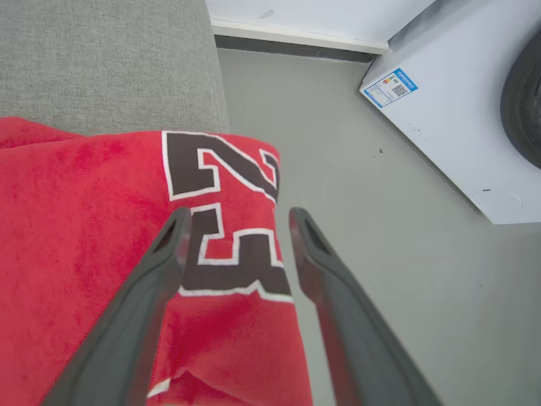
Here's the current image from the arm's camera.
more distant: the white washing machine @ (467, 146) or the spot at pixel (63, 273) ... the white washing machine @ (467, 146)
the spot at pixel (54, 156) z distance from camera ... 0.12 m
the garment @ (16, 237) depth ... 0.11 m
